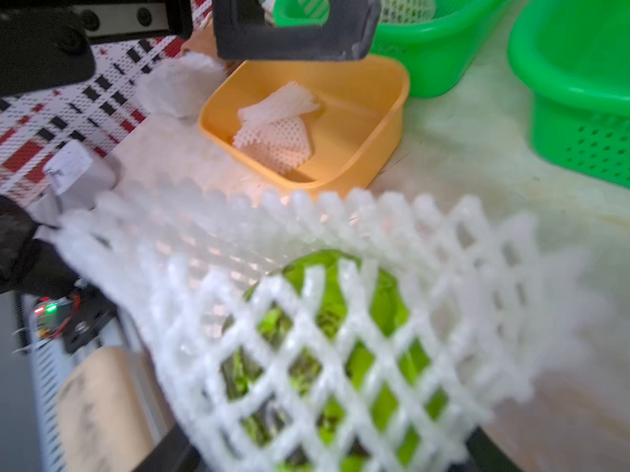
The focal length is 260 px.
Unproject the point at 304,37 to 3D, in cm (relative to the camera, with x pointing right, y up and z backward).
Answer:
(-0.4, 6.8, -9.6)

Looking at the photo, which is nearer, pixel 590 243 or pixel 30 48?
pixel 30 48

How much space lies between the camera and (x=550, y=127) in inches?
7.88

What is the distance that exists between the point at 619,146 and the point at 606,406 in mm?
156

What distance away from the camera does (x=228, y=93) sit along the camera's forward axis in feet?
1.170

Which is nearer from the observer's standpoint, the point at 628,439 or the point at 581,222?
the point at 628,439

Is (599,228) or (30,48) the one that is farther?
(599,228)

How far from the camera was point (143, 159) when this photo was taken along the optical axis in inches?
18.49

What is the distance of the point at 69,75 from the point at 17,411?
0.421 metres

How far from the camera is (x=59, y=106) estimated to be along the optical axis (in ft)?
1.635

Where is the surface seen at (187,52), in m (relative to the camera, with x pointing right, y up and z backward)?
(-0.199, 0.267, -0.408)

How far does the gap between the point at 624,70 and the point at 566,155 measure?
0.412 ft

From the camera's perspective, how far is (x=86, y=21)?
3.58 inches

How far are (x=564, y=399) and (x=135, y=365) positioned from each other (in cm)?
34.2

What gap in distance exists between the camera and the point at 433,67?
0.256 metres

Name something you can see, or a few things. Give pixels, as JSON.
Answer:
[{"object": "foam net", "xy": [345, 327]}]

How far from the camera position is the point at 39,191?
539mm

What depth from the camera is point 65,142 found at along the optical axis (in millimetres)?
530
